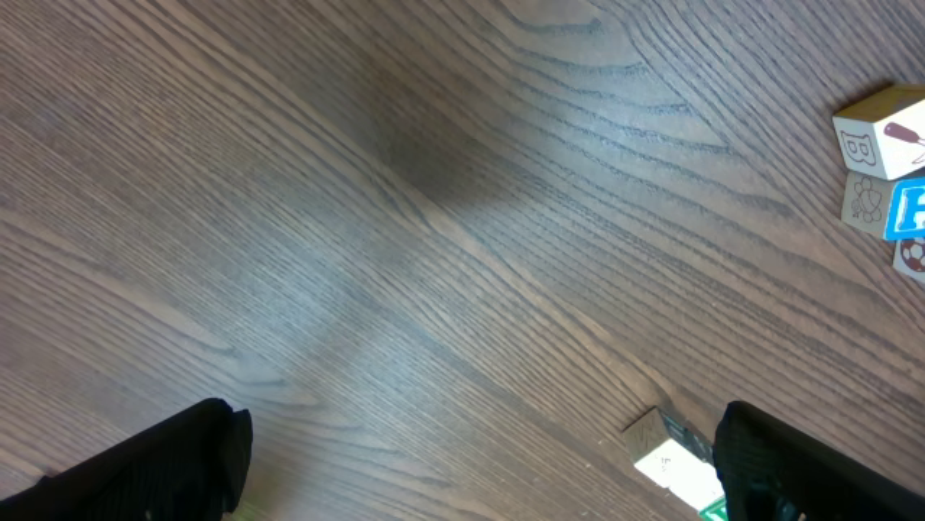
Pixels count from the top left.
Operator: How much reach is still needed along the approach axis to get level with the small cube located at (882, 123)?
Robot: About 5.6 inches
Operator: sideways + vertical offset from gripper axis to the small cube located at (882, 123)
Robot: Right 7.3 inches; up 1.4 inches
